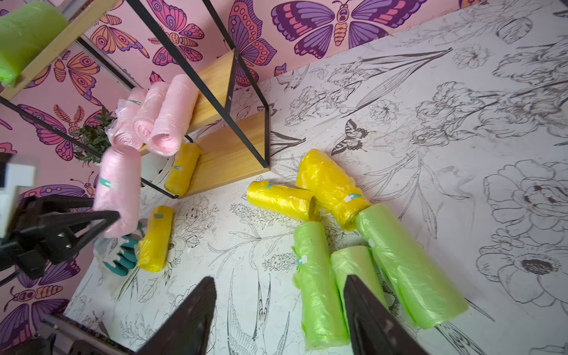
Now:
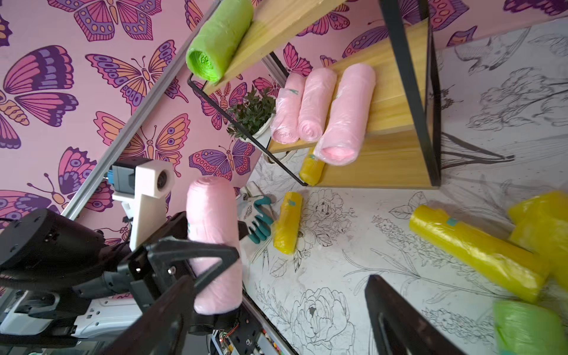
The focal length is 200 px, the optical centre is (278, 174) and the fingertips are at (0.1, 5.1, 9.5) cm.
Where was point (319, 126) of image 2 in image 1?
[152, 125]
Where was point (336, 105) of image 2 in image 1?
[162, 105]
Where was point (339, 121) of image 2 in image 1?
[161, 115]
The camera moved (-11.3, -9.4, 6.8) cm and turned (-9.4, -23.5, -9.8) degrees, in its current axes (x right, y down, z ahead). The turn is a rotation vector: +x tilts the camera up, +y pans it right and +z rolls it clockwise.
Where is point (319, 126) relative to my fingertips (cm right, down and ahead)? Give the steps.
Same point in image 1: (152, 125)
Lens distortion: small
Corrected for the turn = (152, 125) rotated by (9.4, 23.5, 9.8) degrees = (255, 85)
Disparity in x = 255 - 319 = -64 px
Pixels from centre = 255 - 278 = -23 px
Depth = (focal length * move right - pixels from centre * move ahead) / disparity = (200 * (-11.3) - (-23) * 6.8) / (-64) = (-2260 - (-156.4)) / (-64) = -2103.6 / (-64) = 32.9 cm
Right of the camera ~ 6.6 cm
Down from the camera ~ -7.3 cm
Offset = (right, down, depth) - fingertips = (6.6, -7.3, 32.9) - (0.1, 5.1, 9.5) = (6.5, -12.4, 23.4) cm
Would the fingertips close on that exact spot? no
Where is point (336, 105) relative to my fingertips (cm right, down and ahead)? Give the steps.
Same point in image 1: (162, 105)
Lens distortion: small
Corrected for the turn = (162, 105) rotated by (9.4, 23.5, 9.8) degrees = (265, 66)
Disparity in x = 265 - 336 = -71 px
Pixels from centre = 265 - 278 = -13 px
Depth = (focal length * move right - pixels from centre * move ahead) / disparity = (200 * (-11.3) - (-13) * 6.8) / (-71) = (-2260 - (-88.4)) / (-71) = -2171.6 / (-71) = 30.6 cm
Right of the camera ~ 8.8 cm
Down from the camera ~ -9.9 cm
Offset = (right, down, depth) - fingertips = (8.8, -9.9, 30.6) - (0.1, 5.1, 9.5) = (8.7, -15.0, 21.1) cm
Would the fingertips close on that exact spot? no
